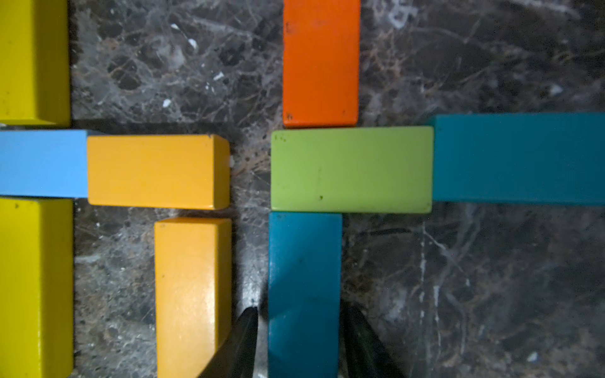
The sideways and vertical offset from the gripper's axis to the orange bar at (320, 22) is 0.7 cm to the right and 10.6 cm up.
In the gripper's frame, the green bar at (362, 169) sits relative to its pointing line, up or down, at 6.0 cm up.
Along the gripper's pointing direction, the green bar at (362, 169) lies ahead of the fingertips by 1.3 cm.
